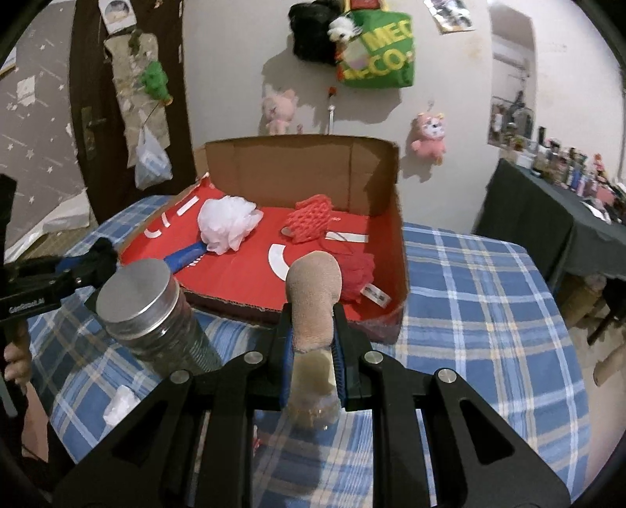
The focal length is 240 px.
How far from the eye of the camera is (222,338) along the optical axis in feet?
0.73

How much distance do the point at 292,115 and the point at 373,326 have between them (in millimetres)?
1178

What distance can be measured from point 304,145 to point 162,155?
100.5 cm

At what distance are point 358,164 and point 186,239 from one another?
1.012 ft

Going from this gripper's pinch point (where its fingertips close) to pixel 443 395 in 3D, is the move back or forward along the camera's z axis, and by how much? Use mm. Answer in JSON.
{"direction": "back", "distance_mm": 77}

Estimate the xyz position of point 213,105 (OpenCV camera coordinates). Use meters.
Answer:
(-0.595, -0.875, 1.194)

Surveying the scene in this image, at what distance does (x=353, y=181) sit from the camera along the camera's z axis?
0.39 meters

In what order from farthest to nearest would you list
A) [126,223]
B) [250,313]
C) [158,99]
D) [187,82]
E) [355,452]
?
[187,82], [158,99], [126,223], [250,313], [355,452]

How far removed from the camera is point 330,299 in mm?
108

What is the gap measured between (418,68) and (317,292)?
1.23m

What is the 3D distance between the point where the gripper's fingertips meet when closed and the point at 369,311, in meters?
0.13

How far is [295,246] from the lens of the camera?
35.1cm

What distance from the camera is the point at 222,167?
1.419ft

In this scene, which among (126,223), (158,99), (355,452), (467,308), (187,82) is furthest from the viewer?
(187,82)

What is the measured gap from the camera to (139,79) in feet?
2.49

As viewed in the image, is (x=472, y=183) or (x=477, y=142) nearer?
(x=477, y=142)

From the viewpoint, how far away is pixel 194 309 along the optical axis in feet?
0.83

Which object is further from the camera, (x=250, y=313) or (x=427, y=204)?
(x=427, y=204)

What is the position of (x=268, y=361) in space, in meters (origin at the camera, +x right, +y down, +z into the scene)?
(-0.015, 0.038, 0.074)

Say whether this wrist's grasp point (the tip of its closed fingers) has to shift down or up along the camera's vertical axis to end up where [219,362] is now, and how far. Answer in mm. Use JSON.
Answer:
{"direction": "down", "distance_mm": 56}

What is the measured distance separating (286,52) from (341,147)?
3.384ft

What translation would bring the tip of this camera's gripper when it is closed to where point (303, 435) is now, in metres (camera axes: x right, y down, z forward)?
(-0.007, 0.109, 0.019)

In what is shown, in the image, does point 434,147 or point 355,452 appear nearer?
point 355,452

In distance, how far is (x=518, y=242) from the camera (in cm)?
73.3

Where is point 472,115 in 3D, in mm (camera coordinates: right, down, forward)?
(794, -661, 858)

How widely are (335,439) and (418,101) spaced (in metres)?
1.26

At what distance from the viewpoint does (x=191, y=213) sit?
393 millimetres
